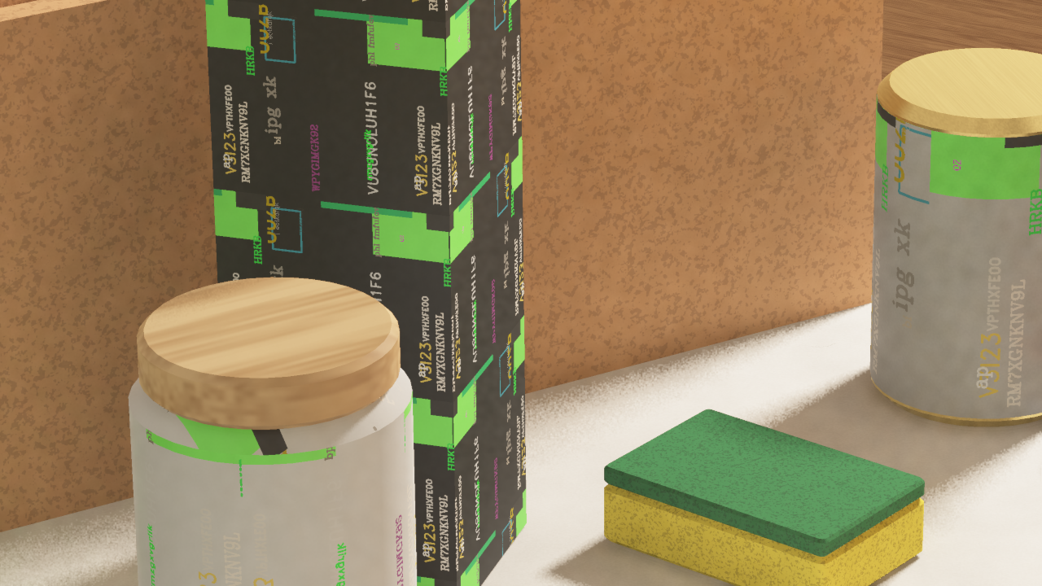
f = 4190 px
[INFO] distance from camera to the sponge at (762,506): 4ft
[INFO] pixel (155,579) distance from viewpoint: 4ft
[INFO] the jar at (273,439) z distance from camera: 4ft
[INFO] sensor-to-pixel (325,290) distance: 4ft
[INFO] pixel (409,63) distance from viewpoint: 4ft
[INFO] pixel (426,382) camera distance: 4ft
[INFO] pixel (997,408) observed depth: 5ft
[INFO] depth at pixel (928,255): 5ft
